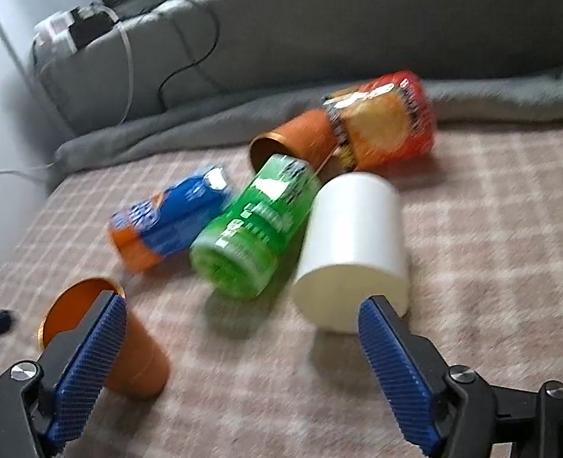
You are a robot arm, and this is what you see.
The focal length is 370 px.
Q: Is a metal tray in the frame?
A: Nope
